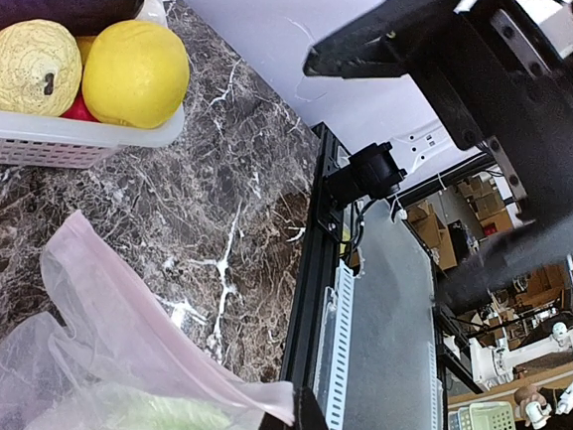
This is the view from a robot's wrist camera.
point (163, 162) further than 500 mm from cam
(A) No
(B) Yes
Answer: A
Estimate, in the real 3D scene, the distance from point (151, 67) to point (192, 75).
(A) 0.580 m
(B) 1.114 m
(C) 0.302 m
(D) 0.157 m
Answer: C
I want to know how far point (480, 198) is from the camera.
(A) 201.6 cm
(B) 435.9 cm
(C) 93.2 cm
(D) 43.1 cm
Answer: B
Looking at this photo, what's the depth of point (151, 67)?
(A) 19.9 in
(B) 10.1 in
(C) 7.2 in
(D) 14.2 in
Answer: C
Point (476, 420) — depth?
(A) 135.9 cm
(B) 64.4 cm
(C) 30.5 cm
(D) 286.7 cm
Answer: B
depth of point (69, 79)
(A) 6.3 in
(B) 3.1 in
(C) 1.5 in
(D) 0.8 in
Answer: A
